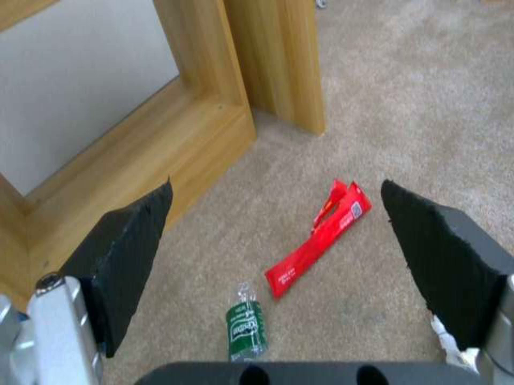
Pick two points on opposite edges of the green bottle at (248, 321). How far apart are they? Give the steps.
Real span: about 5.6 cm
Edges: (227, 323), (263, 320)
Span in the image = sqrt((263 - 227)^2 + (323 - 320)^2) = 36 px
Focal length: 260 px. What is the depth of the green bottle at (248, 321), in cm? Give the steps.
Distance = focal length * real span / span in the image = 260 * 5.6 / 36 = 40.4 cm
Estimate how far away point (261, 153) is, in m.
0.688
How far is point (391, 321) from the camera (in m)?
0.374
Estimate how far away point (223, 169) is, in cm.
68.8
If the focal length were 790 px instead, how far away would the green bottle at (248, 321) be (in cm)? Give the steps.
Distance = focal length * real span / span in the image = 790 * 5.6 / 36 = 122.9 cm
